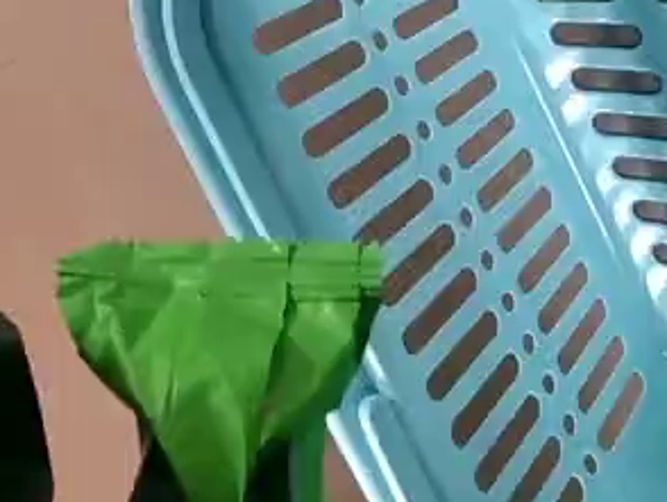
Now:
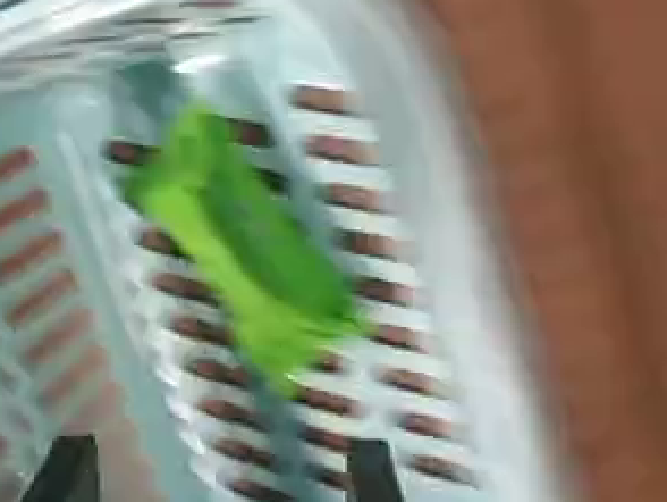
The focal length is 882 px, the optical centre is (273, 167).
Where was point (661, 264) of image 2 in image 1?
out of view
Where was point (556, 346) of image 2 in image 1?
out of view
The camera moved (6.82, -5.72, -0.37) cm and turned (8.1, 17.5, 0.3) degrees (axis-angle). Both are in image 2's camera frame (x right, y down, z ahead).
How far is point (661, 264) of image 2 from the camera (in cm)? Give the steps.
Match in image 1: out of view, so can't triangulate
Depth ≈ 33.3 cm
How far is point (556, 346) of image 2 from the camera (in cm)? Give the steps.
Match in image 1: out of view, so can't triangulate
Depth ≈ 35.3 cm
